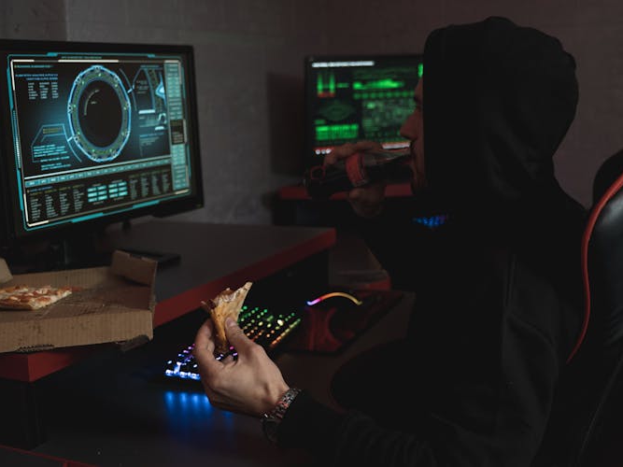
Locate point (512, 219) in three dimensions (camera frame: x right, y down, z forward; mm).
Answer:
(252, -17, 913)

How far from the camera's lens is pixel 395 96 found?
286 cm

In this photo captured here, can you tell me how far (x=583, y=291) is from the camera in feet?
2.67

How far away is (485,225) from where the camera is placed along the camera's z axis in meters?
0.92

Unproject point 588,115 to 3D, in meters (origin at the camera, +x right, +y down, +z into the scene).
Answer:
(1.15, -0.49, 3.00)

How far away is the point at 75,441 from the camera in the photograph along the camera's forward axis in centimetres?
101

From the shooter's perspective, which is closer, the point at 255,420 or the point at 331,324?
the point at 255,420

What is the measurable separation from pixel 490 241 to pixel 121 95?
82 centimetres

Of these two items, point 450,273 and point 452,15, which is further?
point 452,15

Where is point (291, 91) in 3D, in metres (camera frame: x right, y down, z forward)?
(-0.08, -0.55, 2.85)

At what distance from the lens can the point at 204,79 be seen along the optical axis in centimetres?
228

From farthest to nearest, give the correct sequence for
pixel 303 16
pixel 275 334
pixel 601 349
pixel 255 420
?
pixel 303 16
pixel 275 334
pixel 255 420
pixel 601 349

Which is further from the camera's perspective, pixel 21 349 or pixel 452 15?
pixel 452 15

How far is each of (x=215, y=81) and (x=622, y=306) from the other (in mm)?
1736

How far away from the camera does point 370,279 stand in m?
2.01

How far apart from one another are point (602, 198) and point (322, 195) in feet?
2.55

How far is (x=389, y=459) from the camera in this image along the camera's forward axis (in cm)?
83

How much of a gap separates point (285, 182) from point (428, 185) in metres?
1.83

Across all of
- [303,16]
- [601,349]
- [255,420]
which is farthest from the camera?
[303,16]

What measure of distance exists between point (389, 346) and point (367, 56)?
5.81ft

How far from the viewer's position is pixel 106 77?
135 cm

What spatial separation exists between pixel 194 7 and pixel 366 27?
123 centimetres

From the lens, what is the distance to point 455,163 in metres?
0.95
